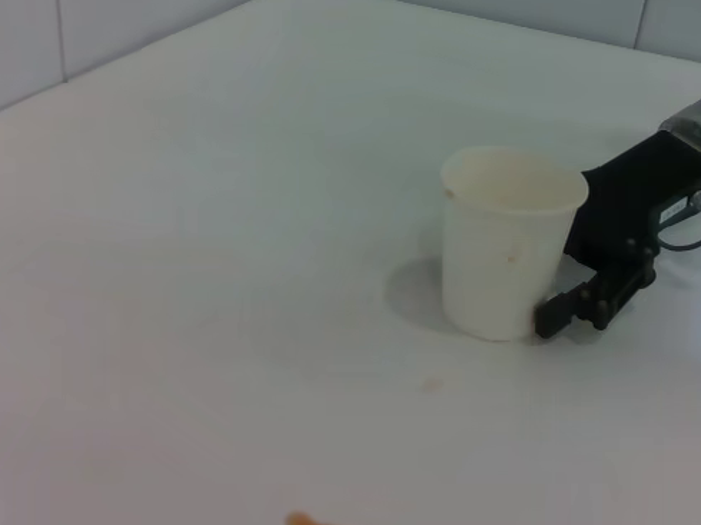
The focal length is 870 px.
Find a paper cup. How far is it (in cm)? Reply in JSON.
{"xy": [507, 243], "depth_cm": 39.9}
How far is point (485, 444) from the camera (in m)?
0.38
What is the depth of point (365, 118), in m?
0.67
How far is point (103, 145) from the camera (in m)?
0.58
